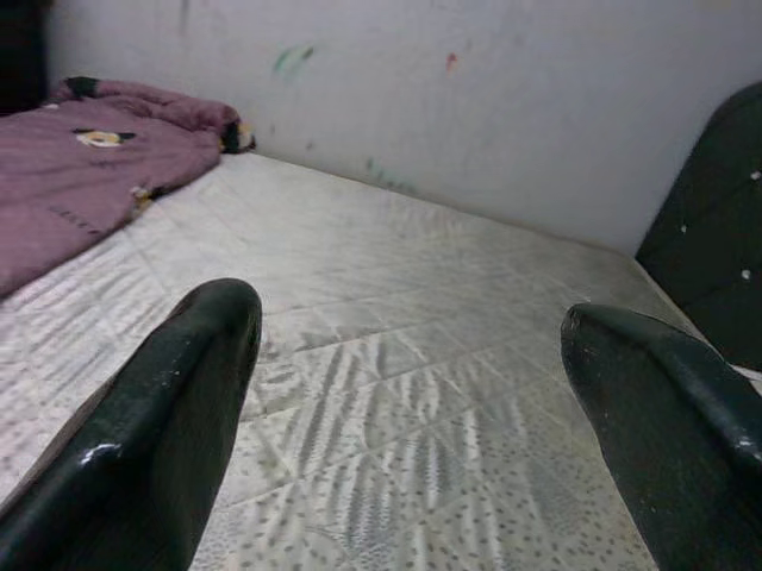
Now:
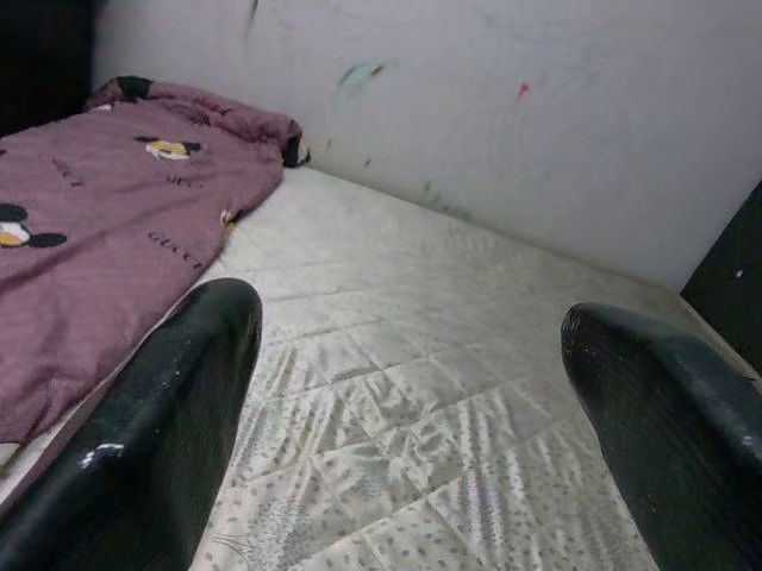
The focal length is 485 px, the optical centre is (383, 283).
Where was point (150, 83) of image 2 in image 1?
[96, 82]
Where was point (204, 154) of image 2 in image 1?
[137, 141]
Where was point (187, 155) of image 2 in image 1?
[119, 143]
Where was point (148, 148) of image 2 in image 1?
[80, 138]
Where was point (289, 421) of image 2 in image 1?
hidden
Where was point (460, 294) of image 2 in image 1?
[372, 257]
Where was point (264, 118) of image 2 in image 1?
[201, 106]
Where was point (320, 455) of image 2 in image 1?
hidden
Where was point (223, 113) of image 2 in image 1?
[164, 105]
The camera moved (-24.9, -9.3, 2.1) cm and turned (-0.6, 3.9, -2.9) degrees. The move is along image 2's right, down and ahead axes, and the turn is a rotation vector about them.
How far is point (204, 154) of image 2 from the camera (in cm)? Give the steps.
Match in image 1: (137, 141)
Lens distortion: small
With the camera's turn undone = (137, 141) rotated by (0.6, -3.9, 2.9) degrees = (101, 116)
Parallax in x = 101 − 204 = -103 px
Pixels from centre = 101 − 383 = -282 px
Depth = (focal length × move right − pixels from centre × move ahead) ÷ parallax = (485 × (-24.9) − (-282) × 2.1) ÷ (-103) = (-12076.5 − (-592.2)) ÷ (-103) = -11484.3 ÷ (-103) = 111.5 cm
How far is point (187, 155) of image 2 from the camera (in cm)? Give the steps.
Match in image 1: (119, 143)
Lens distortion: small
With the camera's turn undone = (119, 143) rotated by (0.6, -3.9, 2.9) degrees = (82, 117)
Parallax in x = 82 − 187 = -105 px
Pixels from centre = 82 − 383 = -301 px
Depth = (focal length × move right − pixels from centre × move ahead) ÷ parallax = (485 × (-24.9) − (-301) × 2.1) ÷ (-105) = (-12076.5 − (-632.1)) ÷ (-105) = -11444.4 ÷ (-105) = 109.0 cm
